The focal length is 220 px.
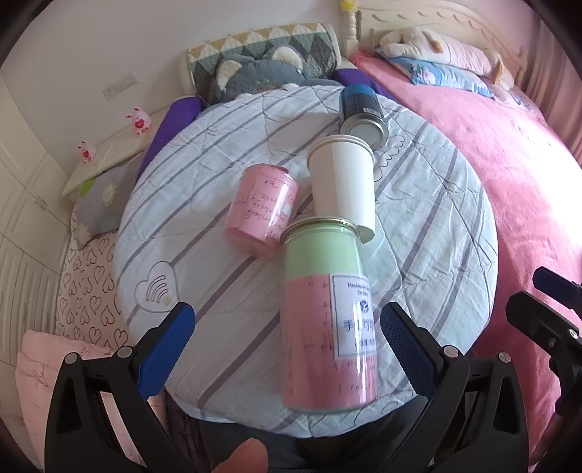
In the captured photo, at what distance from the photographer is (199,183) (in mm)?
289

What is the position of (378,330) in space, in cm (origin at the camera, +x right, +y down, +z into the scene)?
(8.0, 7.9, 17.1)

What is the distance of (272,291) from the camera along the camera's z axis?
20.4 centimetres

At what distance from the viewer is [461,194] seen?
0.223 metres

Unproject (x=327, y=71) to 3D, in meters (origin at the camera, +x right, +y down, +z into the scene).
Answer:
(0.185, -0.762, 0.793)

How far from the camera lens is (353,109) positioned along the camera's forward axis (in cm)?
24.4

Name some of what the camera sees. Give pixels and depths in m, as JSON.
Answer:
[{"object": "white paper cup", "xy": [342, 182], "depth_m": 0.188}, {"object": "small pink jar", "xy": [262, 209], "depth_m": 0.184}, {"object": "grey plush", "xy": [262, 73], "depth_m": 0.709}, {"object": "striped cloth", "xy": [204, 204], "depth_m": 0.268}, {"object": "tall green-and-pink canister", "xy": [326, 309], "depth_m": 0.129}]

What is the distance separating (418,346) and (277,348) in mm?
132

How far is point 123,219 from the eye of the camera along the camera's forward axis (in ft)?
0.953

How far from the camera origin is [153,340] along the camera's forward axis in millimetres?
72

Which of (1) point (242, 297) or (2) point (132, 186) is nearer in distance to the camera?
(1) point (242, 297)

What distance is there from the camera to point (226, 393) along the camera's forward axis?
16.2 centimetres

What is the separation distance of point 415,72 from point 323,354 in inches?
43.46

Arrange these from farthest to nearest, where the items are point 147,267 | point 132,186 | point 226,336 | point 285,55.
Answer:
point 132,186 > point 285,55 > point 147,267 > point 226,336

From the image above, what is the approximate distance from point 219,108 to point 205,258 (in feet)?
1.134

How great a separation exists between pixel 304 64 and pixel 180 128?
58.2cm

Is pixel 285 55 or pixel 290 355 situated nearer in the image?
pixel 290 355

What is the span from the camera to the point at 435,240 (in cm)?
20.0
